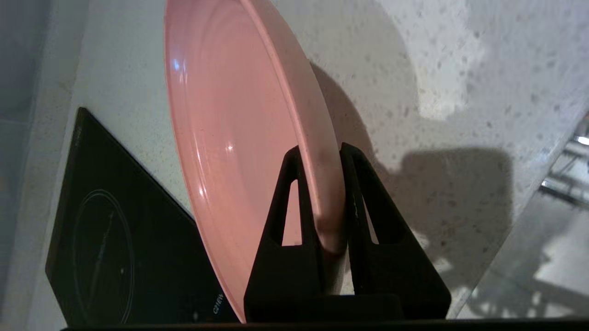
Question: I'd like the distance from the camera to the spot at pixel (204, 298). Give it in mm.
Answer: About 280 millimeters.

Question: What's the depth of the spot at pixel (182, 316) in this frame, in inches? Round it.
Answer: About 12 inches.

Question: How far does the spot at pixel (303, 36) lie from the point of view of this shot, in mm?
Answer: About 232 millimeters.

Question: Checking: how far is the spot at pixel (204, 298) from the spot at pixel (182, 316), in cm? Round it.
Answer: About 4 centimeters.

